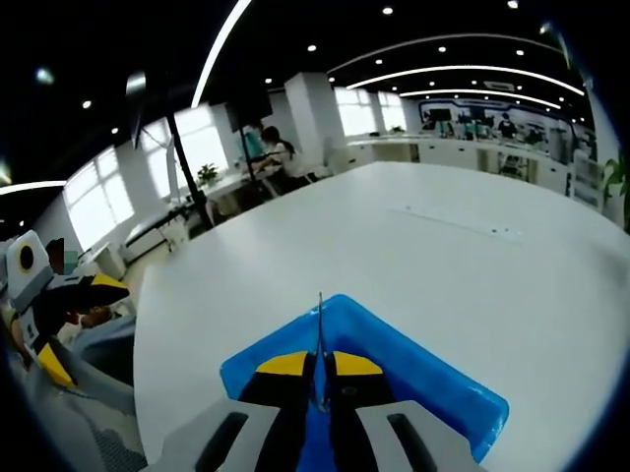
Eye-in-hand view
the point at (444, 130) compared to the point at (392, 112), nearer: point at (444, 130)
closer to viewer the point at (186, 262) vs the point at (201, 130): point at (186, 262)
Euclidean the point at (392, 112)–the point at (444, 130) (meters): 1.8
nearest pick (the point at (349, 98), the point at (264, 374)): point at (264, 374)
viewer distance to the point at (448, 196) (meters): 0.4
